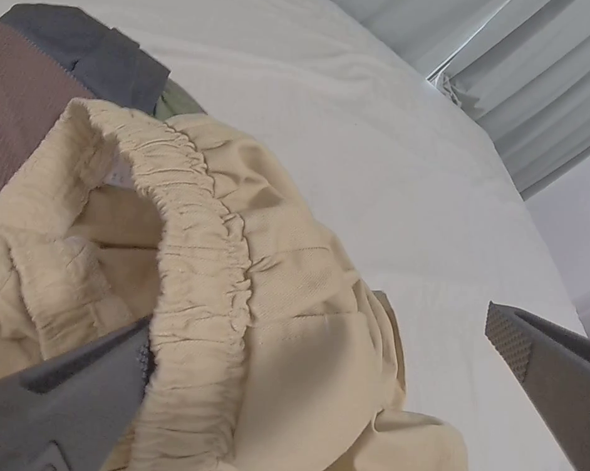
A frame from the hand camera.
Query: Guess how far the surface at (453, 142) is from the lens. (in millimetres) Return JSON.
Result: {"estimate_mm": 900}
Query: Guess how far the surface at (467, 10) is from the lens. (in millimetres) Return JSON.
Result: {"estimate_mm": 923}
Query: Guess how far the surface at (539, 107) is from the lens. (in millimetres) Return JSON.
Result: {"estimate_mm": 1328}
Query: Guess how far the surface at (458, 2) is from the lens. (in millimetres) Return JSON.
Result: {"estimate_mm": 897}
Query: Guess how far the surface at (584, 143) is from the lens. (in millimetres) Return JSON.
Result: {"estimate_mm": 1499}
Query: Guess how far the surface at (331, 79) is from the lens. (in millimetres) Return JSON.
Result: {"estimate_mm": 548}
